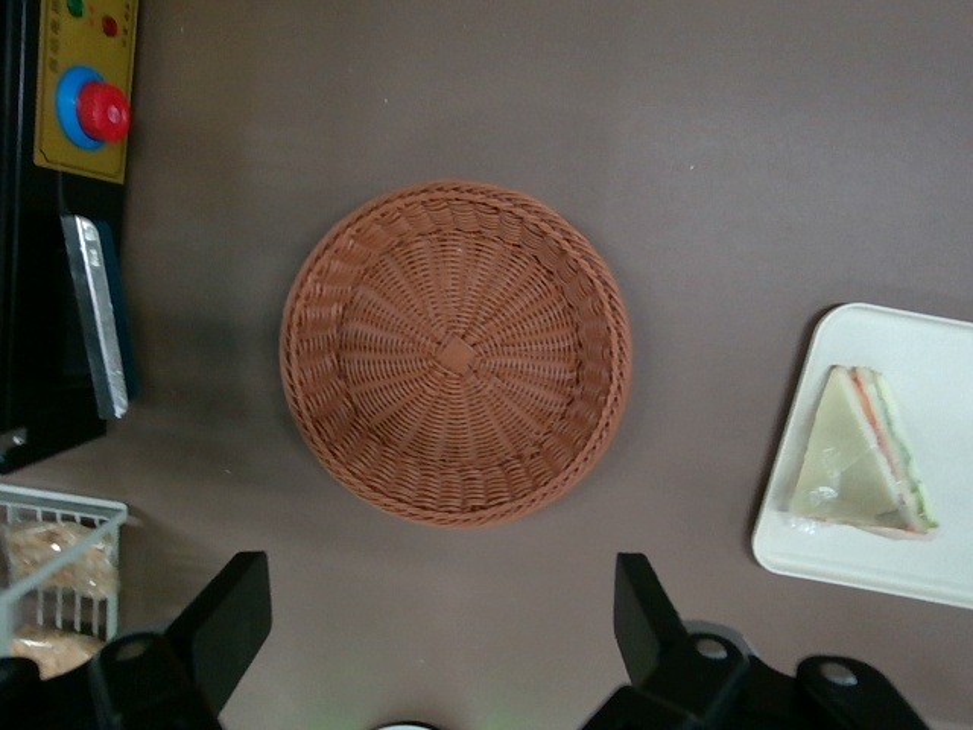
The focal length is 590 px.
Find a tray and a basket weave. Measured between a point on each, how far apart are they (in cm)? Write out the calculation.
Tray: pixel (923, 353), depth ≈ 52.3 cm
Basket weave: pixel (458, 342), depth ≈ 52.6 cm
Offset across the image ≈ 41.6 cm
Depth offset = 52.6 − 52.3 = 0.3 cm
Straight-line distance = √(offset across the image² + depth offset²) = √(41.6² + 0.3²) = 41.6 cm
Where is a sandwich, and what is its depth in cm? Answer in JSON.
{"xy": [856, 479], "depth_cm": 49.8}
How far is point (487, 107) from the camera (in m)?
0.497
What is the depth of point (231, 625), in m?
0.127
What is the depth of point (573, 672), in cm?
61.0
